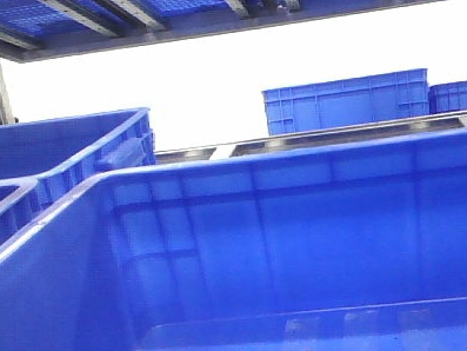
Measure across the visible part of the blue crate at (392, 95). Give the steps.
Physical span ~ 42.6 cm
Edges: (266, 113), (427, 91)
Span in the image = sqrt((427 - 266)**2 + (113 - 91)**2) = 162 px
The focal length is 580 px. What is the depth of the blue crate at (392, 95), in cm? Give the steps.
Distance from the camera = focal length * physical span / span in the image = 580 * 42.6 / 162 = 152.5 cm
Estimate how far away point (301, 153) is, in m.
0.496
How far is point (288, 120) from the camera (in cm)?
156.0
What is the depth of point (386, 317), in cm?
53.2
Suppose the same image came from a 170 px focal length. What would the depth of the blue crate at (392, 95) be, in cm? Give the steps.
Distance from the camera = focal length * physical span / span in the image = 170 * 42.6 / 162 = 44.7 cm
